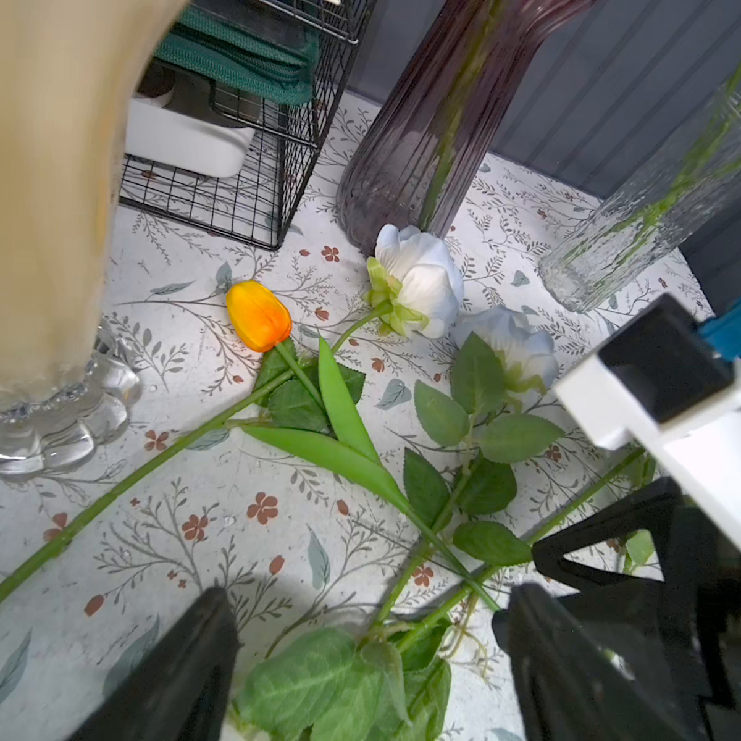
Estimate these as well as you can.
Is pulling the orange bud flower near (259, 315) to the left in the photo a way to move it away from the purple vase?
yes
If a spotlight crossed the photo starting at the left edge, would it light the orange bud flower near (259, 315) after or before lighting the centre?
before
